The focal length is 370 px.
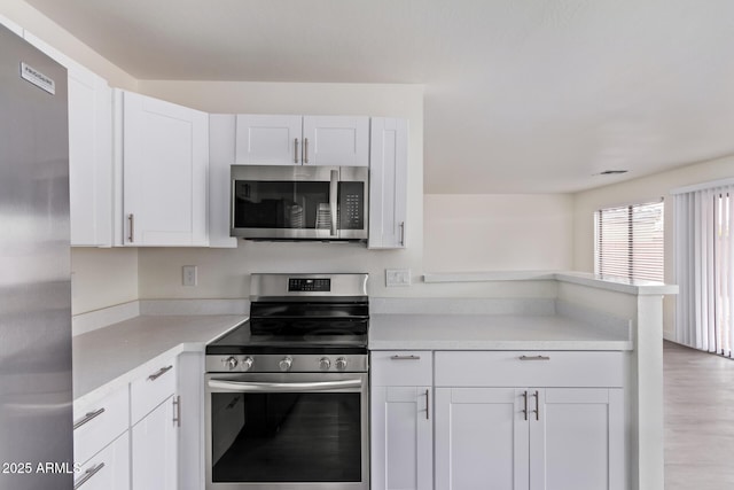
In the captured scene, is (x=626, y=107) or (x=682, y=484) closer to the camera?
(x=682, y=484)

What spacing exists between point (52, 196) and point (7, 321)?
28cm

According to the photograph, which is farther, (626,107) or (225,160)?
(626,107)

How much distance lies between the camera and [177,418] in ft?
5.42

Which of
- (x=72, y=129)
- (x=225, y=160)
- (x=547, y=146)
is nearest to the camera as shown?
(x=72, y=129)

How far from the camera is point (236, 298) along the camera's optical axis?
2.35 m

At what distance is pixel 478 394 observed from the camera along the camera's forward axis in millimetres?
1729

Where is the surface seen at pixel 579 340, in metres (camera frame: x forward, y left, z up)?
(1.74, -1.01, -0.45)

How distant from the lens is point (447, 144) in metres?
3.85

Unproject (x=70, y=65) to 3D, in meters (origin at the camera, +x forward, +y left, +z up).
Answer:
(1.43, 1.15, 0.70)

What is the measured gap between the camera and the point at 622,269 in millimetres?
6520

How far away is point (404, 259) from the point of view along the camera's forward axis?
2.38 meters

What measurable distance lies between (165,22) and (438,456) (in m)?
2.42

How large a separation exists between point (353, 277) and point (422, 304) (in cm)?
49

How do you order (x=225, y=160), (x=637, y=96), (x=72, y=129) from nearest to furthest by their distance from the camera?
(x=72, y=129)
(x=225, y=160)
(x=637, y=96)

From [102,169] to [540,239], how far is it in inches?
311

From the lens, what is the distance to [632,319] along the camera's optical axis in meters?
1.73

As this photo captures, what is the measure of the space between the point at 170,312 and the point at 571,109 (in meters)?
3.23

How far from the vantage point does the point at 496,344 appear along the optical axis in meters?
1.73

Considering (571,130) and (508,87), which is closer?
(508,87)

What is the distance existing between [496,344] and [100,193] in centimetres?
192

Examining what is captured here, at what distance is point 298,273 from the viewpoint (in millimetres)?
2303

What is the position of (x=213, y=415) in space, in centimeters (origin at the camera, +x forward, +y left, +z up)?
(168, 70, -78)
